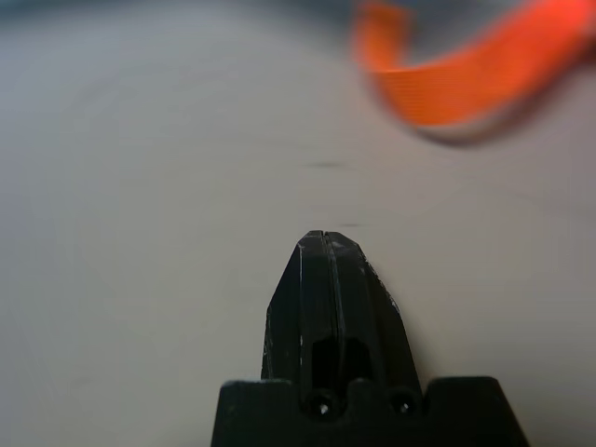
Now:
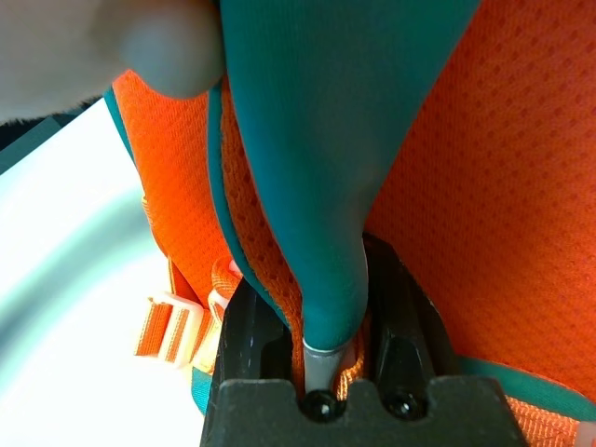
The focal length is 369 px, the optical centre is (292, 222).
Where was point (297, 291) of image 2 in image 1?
moved
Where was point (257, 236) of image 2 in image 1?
moved
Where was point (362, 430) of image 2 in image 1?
on the gripper
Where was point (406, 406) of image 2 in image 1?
on the gripper
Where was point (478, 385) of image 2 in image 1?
on the gripper
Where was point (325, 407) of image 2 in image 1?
on the gripper
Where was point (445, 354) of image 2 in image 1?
on the gripper
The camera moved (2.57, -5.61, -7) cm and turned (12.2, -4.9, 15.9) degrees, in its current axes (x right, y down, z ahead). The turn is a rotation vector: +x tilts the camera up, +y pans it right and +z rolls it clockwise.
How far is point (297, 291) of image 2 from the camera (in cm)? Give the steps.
Match in image 1: it moved, so can't triangulate
Estimated depth ≈ 7.9 cm
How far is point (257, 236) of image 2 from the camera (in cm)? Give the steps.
Match in image 1: it moved, so can't triangulate
Estimated depth ≈ 7.4 cm
